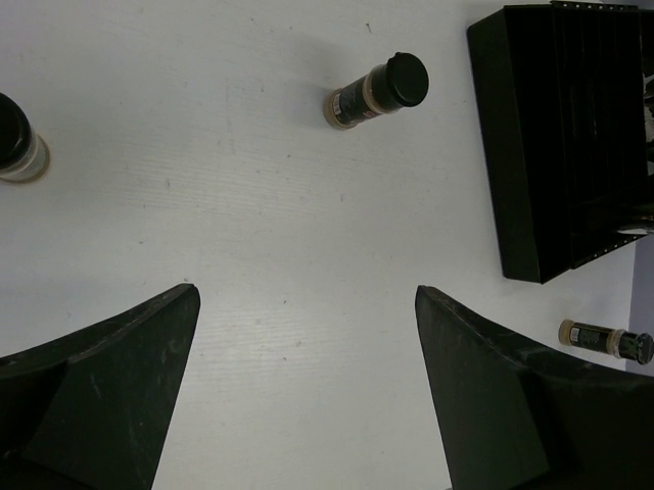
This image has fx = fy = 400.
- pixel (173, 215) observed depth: 331 mm
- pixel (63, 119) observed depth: 291 mm
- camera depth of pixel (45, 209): 289 mm
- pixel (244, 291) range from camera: 364 mm
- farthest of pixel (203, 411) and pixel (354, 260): pixel (354, 260)
